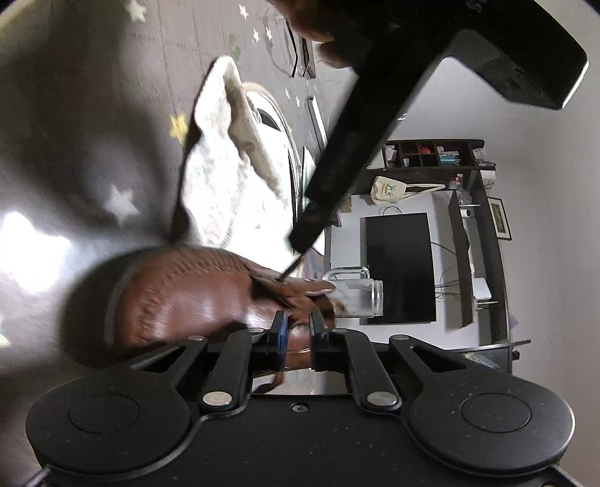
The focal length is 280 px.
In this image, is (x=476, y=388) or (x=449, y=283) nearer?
(x=476, y=388)

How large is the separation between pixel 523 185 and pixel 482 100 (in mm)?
992

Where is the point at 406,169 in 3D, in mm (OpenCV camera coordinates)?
(996, -755, 2446)

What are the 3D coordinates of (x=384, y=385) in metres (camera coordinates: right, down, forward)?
(0.021, 0.034, 0.061)

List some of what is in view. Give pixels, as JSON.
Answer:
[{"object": "brown leather shoe", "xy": [195, 289]}, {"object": "white towel", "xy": [225, 177]}]

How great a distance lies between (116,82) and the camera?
0.353 feet

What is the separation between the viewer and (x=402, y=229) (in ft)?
8.27

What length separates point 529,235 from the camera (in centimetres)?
197.9

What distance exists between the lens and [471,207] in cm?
229.0

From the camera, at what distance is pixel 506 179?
7.305 feet

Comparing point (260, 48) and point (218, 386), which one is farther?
point (260, 48)

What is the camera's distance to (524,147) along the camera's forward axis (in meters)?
2.17

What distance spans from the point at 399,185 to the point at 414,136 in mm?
548

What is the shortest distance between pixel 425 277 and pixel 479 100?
1.71m

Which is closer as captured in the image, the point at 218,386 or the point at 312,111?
the point at 218,386

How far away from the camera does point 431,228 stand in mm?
2470

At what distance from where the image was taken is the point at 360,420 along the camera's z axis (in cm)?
5.0

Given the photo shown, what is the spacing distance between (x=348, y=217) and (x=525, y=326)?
2.01 metres
